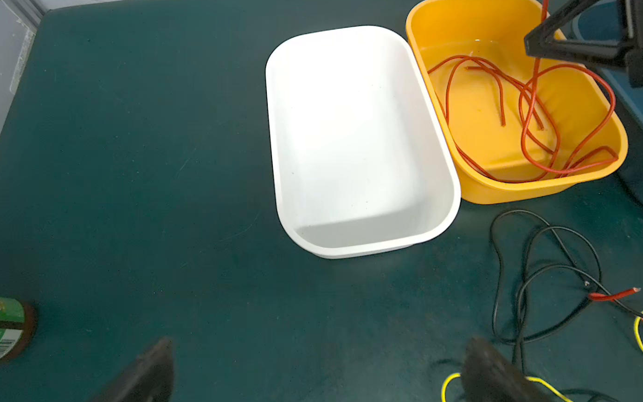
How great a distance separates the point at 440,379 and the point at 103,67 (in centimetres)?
55.7

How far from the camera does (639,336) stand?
11.29 inches

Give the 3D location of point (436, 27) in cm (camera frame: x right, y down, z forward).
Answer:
(14.9, -21.1, 39.3)

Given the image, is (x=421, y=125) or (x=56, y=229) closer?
(x=421, y=125)

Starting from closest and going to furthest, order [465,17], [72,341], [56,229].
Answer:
[72,341] → [56,229] → [465,17]

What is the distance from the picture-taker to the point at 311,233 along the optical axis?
326 millimetres

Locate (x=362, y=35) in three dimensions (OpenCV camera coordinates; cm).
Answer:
(4.8, -18.3, 35.7)

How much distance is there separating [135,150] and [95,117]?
3.34 inches

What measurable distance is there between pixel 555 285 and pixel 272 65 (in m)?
0.353

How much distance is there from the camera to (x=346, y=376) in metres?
0.286

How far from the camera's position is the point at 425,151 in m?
0.325

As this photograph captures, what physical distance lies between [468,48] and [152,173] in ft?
1.433

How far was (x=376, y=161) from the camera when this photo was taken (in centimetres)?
35.9

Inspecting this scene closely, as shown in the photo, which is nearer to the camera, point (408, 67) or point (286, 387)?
point (286, 387)

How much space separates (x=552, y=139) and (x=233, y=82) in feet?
1.315

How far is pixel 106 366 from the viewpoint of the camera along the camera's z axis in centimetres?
29.6

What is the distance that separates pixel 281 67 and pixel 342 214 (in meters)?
0.173

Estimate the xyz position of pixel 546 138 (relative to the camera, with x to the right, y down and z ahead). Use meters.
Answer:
(0.260, -0.069, 0.361)

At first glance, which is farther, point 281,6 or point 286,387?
point 281,6

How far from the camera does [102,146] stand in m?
0.386

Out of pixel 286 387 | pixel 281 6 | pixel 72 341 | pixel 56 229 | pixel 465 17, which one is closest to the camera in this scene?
pixel 286 387

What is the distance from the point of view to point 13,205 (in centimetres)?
36.1

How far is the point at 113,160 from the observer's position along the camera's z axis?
0.379 metres
